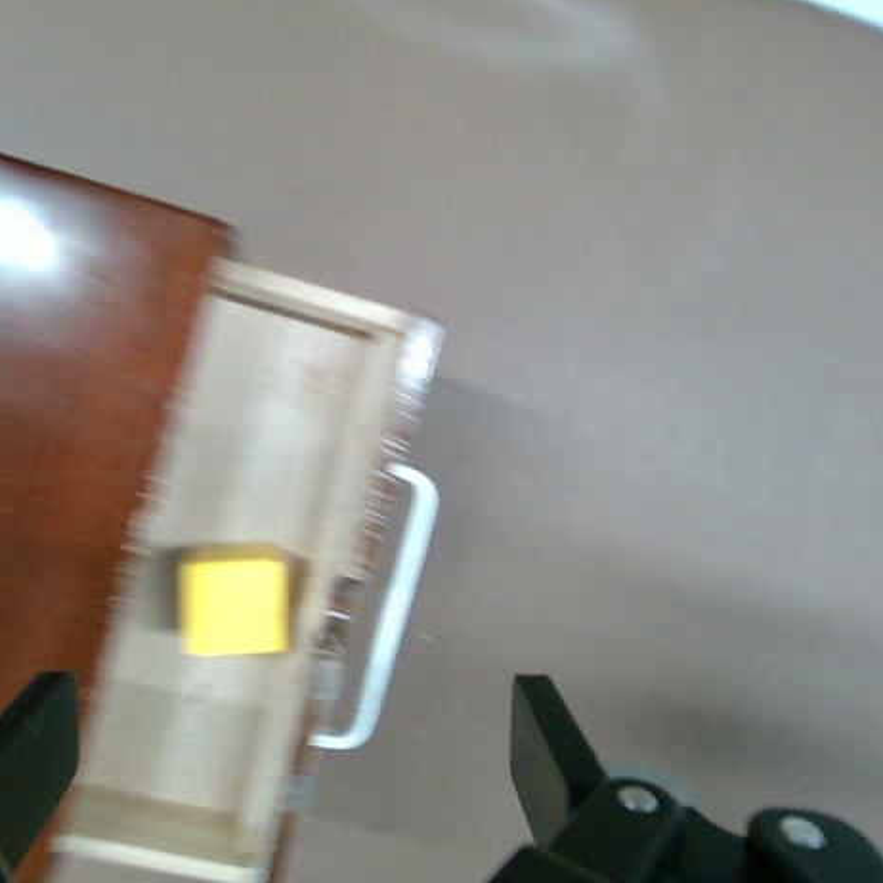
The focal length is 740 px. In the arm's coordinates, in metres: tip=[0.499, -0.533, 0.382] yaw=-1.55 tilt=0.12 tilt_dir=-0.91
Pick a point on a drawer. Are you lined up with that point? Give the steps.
Drawer: pixel (276, 518)
Where the gripper would land: (279, 531)
Offset right in the image ≈ -0.003 m
Offset up in the image ≈ 0.008 m
Image right, in the arm's axes = (cos(yaw), sin(yaw)) = (cos(-1.55), sin(-1.55)) = (0.021, -1.000)
Image up, in the arm's axes = (-sin(yaw), cos(yaw)) = (1.000, 0.021)
Move = offset right * image right + offset up * image up = -0.003 * (0.021, -1.000) + 0.008 * (1.000, 0.021) = (0.008, 0.003) m
Target = tip + move = (0.499, -0.533) + (0.008, 0.003) = (0.507, -0.530) m
Distance to move = sqrt(0.008^2 + 0.003^2) = 0.009 m
Lined up (within 0.02 m)? 0.009 < 0.02, so yes
